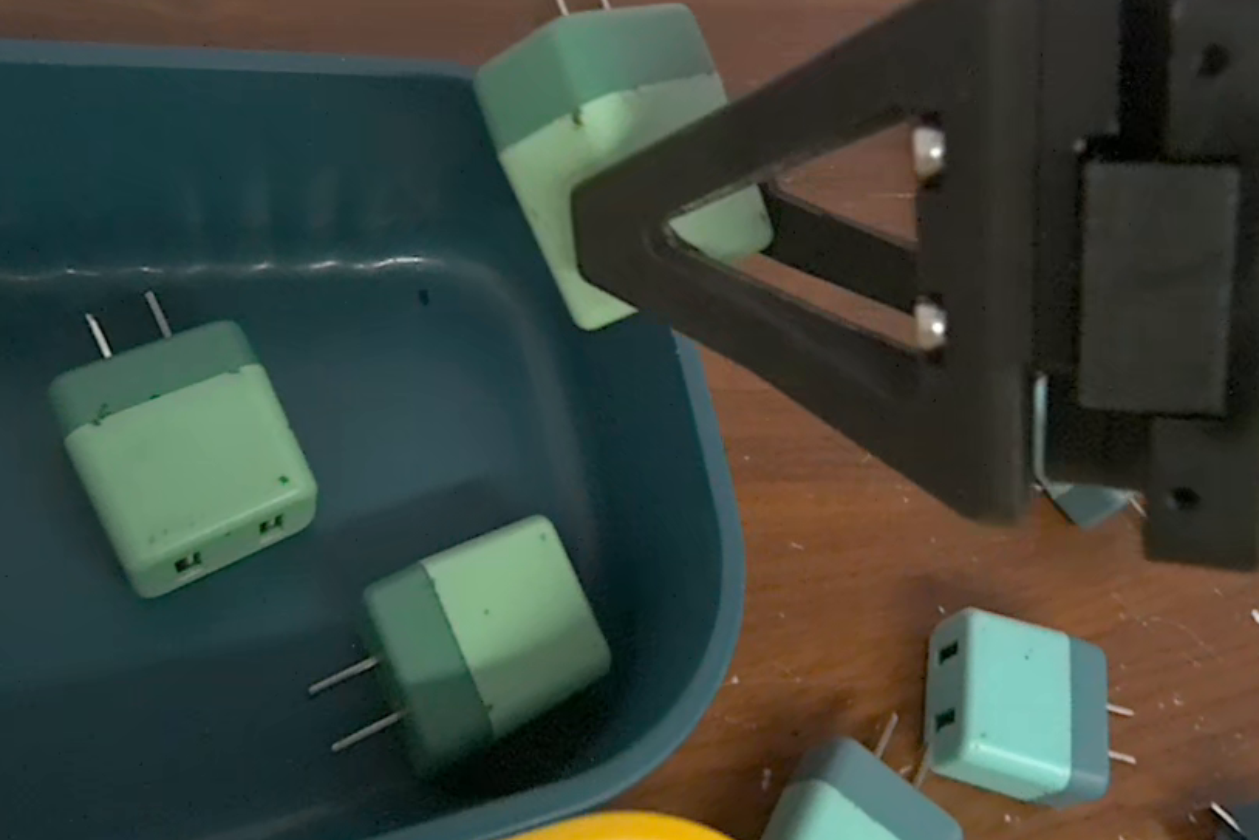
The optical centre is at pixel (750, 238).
1. how far is the teal-blue plug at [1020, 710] from the camera along each axis (x right, y down, z forward)? give three numbers in cm.
(7.1, 9.5, 28.1)
